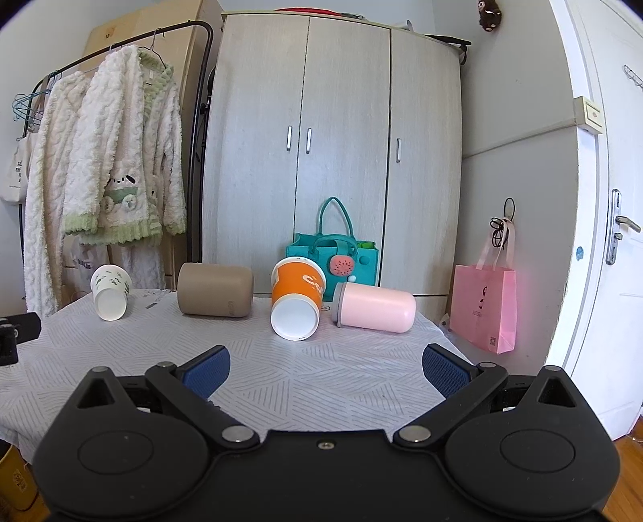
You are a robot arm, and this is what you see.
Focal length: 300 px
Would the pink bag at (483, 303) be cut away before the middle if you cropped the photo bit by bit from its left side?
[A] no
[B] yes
[A]

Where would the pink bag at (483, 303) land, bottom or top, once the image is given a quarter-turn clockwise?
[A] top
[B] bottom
[B]

